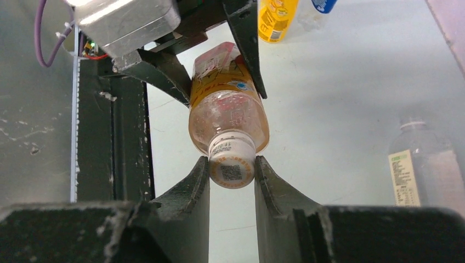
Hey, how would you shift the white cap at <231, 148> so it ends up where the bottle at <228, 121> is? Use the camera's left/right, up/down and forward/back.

left 0.3 cm, then up 1.6 cm, then forward 2.9 cm

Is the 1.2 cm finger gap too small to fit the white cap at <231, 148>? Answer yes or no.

yes

